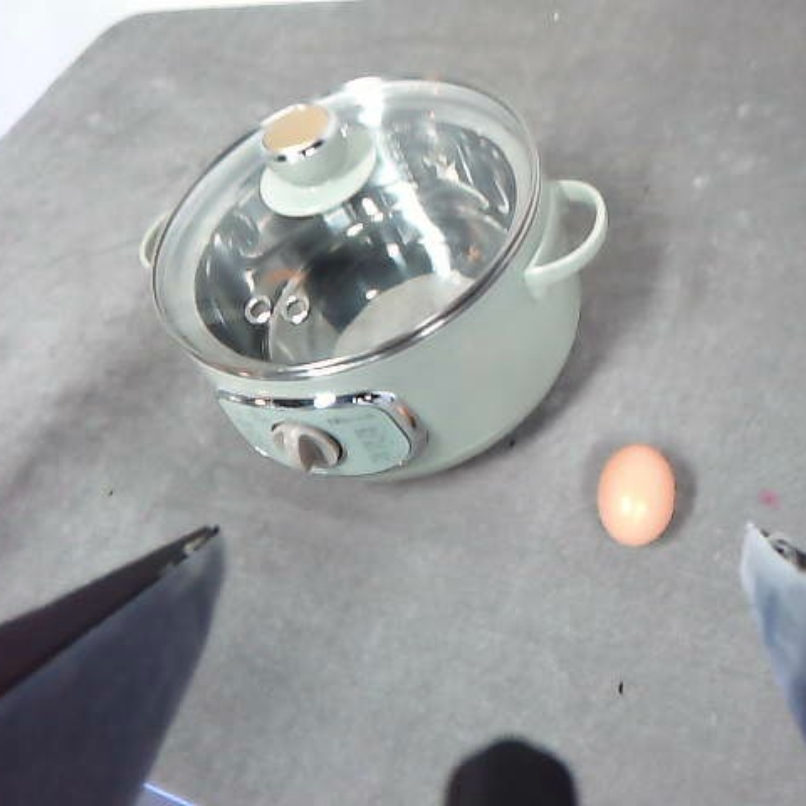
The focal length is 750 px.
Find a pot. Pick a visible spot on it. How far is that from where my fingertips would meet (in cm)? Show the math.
Where the fingertips would meet: pixel (501, 546), depth ≈ 13.4 cm
Pot: pixel (455, 387), depth ≈ 41.1 cm
Forward = object depth − fingertip depth = 41.1 − 13.4 = 27.7 cm
Right of the fingertips ≈ -2.5 cm
Down from the fingertips ≈ -3.3 cm
Total distance = √(forward² + right² + down²) = √(27.7² + (-2.5)² + (-3.3)²) = 28.0 cm
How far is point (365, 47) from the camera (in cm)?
80.1
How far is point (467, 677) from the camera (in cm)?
41.4
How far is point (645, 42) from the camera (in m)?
0.68
